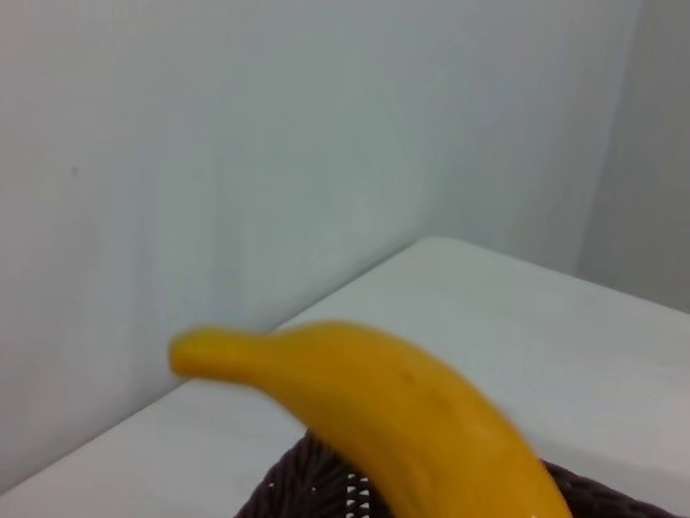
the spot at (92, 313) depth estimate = 0.457 m.
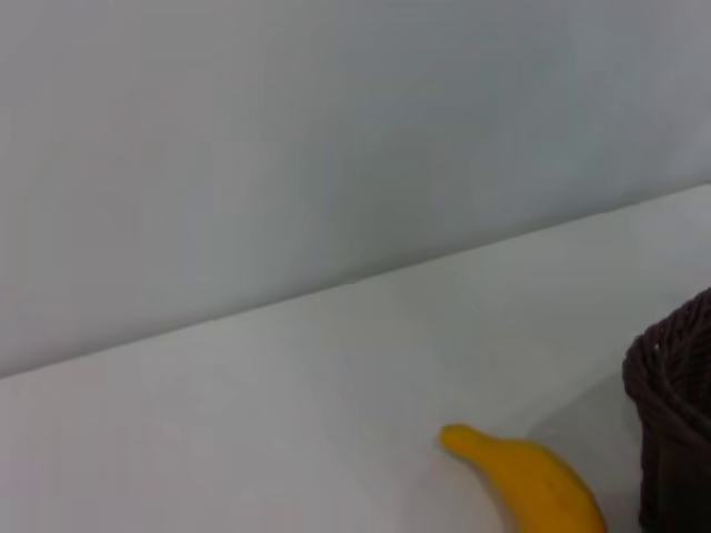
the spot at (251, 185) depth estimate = 0.419 m.
